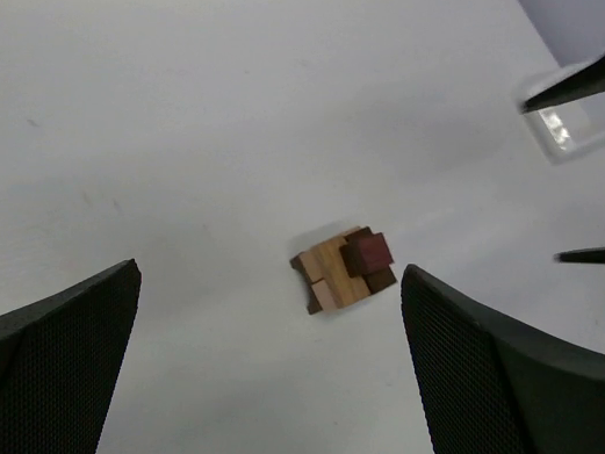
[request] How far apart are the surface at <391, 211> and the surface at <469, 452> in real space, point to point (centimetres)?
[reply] 46.8 centimetres
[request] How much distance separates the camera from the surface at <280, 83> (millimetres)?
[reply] 548 millimetres
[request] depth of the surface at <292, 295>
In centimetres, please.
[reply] 46.3 centimetres
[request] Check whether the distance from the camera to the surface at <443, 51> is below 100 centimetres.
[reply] Yes
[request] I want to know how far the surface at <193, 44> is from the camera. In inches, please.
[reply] 20.3 inches
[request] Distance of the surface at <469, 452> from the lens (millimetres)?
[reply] 93 millimetres
